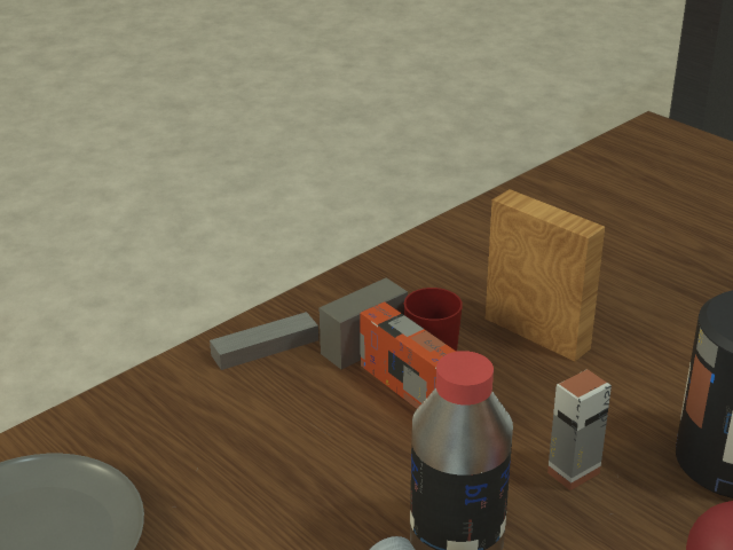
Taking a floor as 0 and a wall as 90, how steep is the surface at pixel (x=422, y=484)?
90°
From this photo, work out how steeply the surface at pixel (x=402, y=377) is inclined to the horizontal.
90°
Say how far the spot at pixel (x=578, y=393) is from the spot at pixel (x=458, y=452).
105 millimeters
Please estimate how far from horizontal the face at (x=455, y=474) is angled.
89°
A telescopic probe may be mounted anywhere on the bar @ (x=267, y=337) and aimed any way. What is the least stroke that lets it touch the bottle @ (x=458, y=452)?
189 millimeters
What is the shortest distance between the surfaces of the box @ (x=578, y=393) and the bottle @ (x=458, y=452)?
53 millimeters
